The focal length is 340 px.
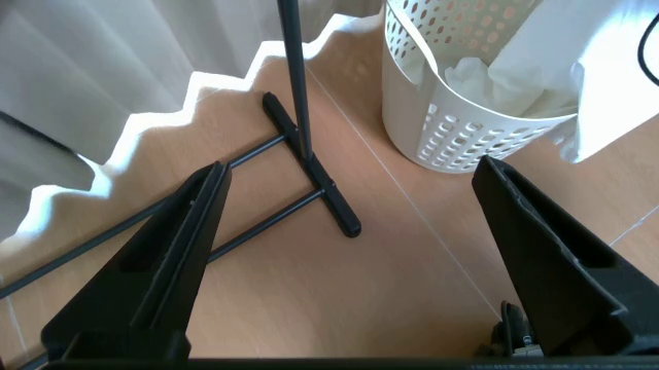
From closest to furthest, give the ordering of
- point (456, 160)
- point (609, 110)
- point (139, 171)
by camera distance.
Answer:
point (609, 110) → point (456, 160) → point (139, 171)

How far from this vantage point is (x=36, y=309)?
708 mm

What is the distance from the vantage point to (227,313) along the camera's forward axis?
700 millimetres

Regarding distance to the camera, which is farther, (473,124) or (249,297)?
(249,297)

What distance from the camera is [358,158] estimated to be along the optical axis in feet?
2.67

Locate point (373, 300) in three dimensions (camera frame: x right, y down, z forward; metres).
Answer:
(0.100, 0.246, 0.705)

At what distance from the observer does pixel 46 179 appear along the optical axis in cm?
70.0

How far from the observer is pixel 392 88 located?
618 mm

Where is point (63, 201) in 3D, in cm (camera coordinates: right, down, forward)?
(-60.7, 4.6, 78.5)

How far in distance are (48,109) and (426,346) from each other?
837 mm

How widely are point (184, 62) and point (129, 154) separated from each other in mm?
265

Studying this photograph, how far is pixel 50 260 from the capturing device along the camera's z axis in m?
0.74

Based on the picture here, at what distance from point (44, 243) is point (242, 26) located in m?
0.65

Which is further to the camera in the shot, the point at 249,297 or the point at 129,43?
the point at 249,297

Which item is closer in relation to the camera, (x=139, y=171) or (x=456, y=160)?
(x=456, y=160)

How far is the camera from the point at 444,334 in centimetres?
68.0

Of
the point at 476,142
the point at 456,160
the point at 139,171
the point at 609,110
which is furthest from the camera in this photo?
the point at 139,171

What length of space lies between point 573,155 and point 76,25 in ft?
2.64

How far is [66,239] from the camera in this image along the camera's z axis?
2.480ft

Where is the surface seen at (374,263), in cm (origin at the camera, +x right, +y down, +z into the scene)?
(10.5, 17.5, 73.1)

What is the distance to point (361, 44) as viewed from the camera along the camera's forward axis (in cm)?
92.7

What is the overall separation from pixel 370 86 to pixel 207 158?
1.468 ft

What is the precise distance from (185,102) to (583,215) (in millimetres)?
968
